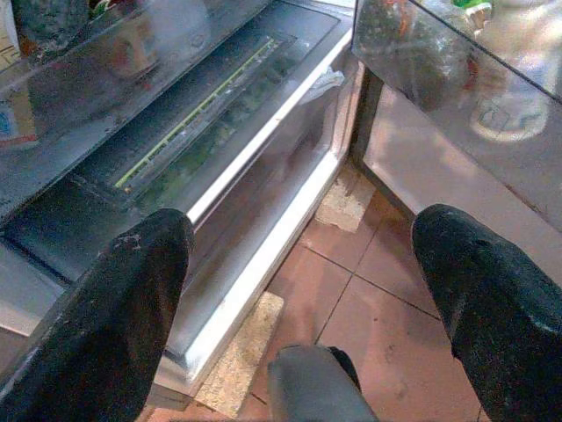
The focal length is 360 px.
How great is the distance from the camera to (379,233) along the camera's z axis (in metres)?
0.78

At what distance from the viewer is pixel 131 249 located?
0.07 meters

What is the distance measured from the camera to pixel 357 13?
0.40 metres

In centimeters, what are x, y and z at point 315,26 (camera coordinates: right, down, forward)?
(4.2, -26.1, 50.3)

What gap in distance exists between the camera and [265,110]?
0.42 meters

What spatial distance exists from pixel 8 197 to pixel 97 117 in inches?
4.08

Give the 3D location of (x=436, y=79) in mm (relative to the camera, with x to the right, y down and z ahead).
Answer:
(152, -133, 359)

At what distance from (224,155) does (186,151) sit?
0.131ft

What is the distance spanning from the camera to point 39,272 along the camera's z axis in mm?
297

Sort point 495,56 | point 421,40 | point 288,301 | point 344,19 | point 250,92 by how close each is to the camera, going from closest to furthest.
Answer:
point 495,56 < point 421,40 < point 250,92 < point 344,19 < point 288,301

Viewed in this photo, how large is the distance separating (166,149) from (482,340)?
1.172ft

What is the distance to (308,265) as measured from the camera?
0.75 metres

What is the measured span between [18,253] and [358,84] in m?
0.51

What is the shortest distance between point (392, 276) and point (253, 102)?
0.48m

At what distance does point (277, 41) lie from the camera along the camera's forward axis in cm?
48.7

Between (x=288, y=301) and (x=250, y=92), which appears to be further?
(x=288, y=301)

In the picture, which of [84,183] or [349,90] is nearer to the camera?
[84,183]

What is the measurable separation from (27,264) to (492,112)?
441mm

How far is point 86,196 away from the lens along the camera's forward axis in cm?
33.7

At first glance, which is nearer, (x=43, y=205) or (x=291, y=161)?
(x=43, y=205)

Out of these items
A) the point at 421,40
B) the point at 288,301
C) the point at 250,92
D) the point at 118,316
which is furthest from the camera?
the point at 288,301

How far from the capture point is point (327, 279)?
2.408 ft

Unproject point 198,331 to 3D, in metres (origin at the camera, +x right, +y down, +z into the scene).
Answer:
(-0.129, 0.177, 0.531)
